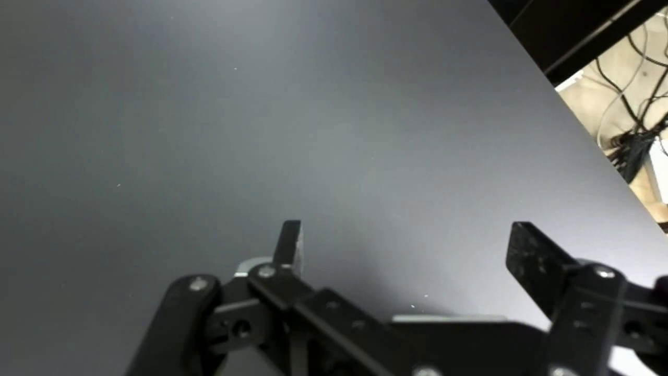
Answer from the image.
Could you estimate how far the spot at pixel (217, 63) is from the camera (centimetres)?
31.7 cm
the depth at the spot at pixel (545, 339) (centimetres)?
7.9 cm
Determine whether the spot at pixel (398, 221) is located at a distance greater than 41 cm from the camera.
no
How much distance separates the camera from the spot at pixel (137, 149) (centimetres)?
29.8 cm
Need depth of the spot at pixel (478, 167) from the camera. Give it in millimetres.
319 mm
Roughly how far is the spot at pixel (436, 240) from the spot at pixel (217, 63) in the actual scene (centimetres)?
22.9 cm
